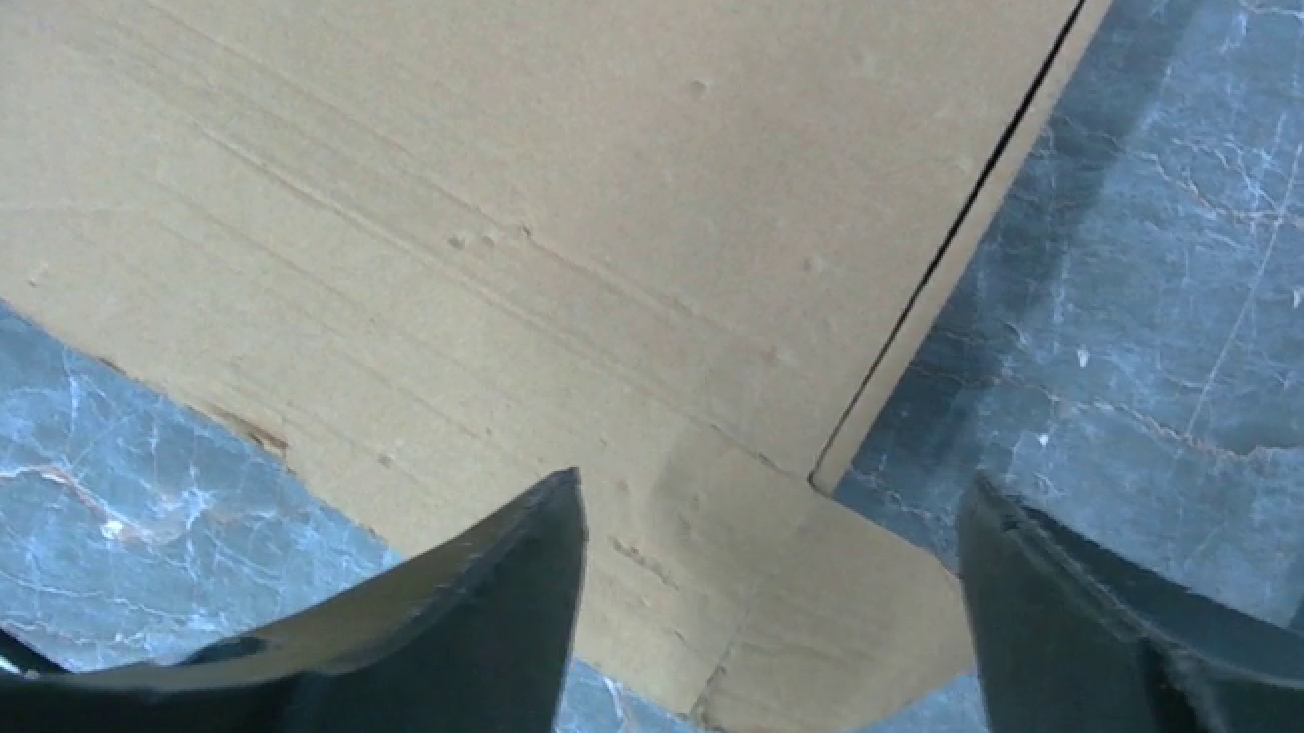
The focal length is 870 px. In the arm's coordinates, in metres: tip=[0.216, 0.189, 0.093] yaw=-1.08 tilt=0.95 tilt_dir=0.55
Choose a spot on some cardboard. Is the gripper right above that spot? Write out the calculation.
Cardboard: pixel (504, 192)
Where the gripper would land: (782, 480)
Error right in the image: about -0.059 m
Error up in the image: about 0.061 m
Image right, in the arm's axes = (cos(yaw), sin(yaw)) = (cos(-1.08), sin(-1.08)) = (0.471, -0.882)
Image up, in the arm's axes = (-sin(yaw), cos(yaw)) = (0.882, 0.471)
Move = error right * image right + error up * image up = -0.059 * (0.471, -0.882) + 0.061 * (0.882, 0.471) = (0.026, 0.081) m
Target = tip + move = (0.216, 0.189) + (0.026, 0.081) = (0.242, 0.270) m
Length of the move = sqrt(0.026^2 + 0.081^2) = 0.085 m
Lined up (within 0.02 m)? 0.085 >= 0.02, so no
